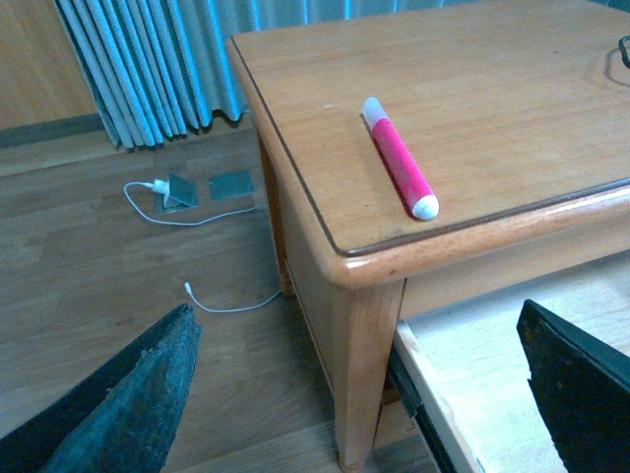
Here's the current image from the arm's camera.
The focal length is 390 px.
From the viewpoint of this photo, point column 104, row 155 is 1252 millimeters away.
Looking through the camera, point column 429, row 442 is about 298 millimeters away.
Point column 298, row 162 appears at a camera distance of 275 millimeters.
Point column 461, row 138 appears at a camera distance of 291 millimeters.
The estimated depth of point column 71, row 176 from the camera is 1168 millimeters.
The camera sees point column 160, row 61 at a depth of 1110 millimeters.
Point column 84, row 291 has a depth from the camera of 872 millimeters.
